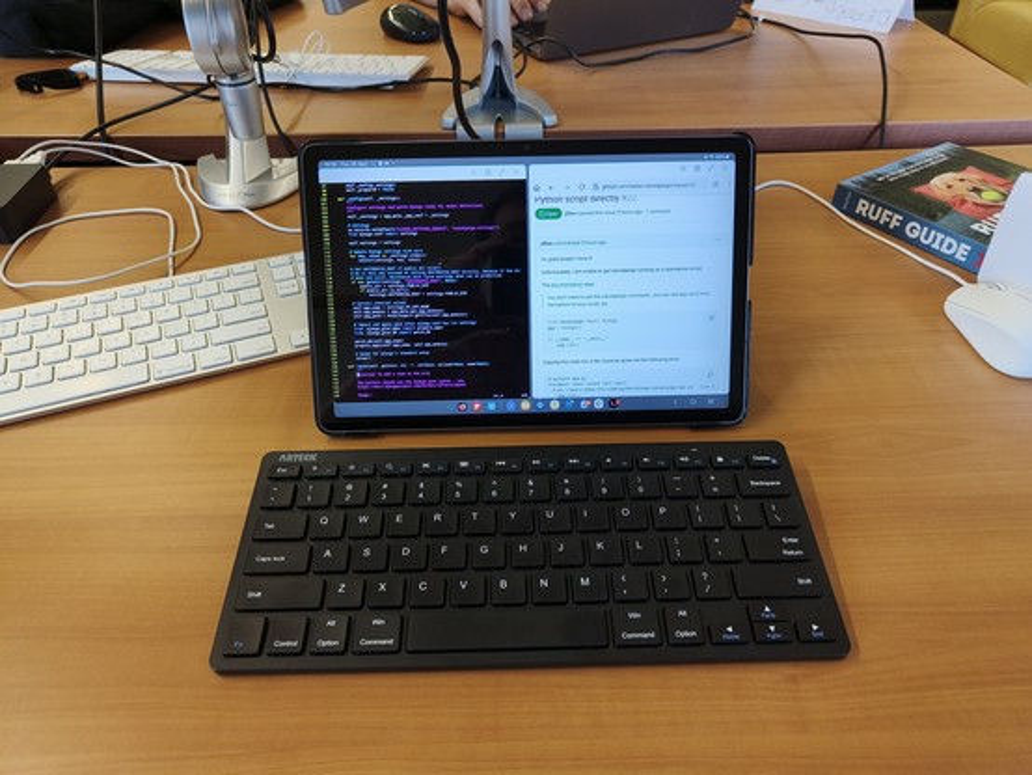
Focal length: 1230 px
real length of the tablet near [528, 280] ... 254 mm
the black electronic device near [524, 559] length estimate ... 305 mm
the keyboard key near [507, 630] major axis length ... 98 mm
